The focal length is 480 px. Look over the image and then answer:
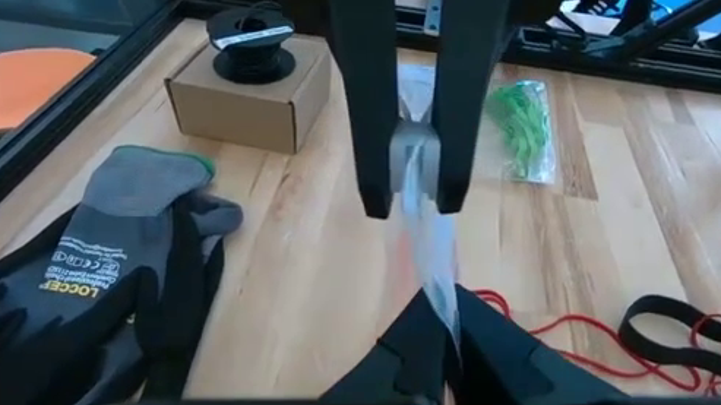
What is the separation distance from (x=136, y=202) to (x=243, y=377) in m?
0.145

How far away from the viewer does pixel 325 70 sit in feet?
1.471

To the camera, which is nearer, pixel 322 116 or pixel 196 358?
pixel 196 358

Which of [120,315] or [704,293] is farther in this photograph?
[704,293]

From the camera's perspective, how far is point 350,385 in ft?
0.198

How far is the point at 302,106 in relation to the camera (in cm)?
39.8

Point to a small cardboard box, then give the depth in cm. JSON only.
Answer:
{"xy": [247, 89], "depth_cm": 38.6}

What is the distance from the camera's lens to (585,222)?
36.5 cm

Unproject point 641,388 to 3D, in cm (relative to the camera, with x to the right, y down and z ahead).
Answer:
(16.9, 11.2, 26.5)

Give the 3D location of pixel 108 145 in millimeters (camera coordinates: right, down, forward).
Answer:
(-206, -46, 410)

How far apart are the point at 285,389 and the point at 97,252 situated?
15.1cm

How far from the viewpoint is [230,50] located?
0.385 m

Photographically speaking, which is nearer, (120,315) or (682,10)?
(120,315)

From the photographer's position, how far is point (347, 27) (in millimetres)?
80

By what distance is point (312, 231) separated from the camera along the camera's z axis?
34.8 cm

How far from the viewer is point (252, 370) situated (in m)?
0.270

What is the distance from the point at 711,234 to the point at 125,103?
52.2 centimetres
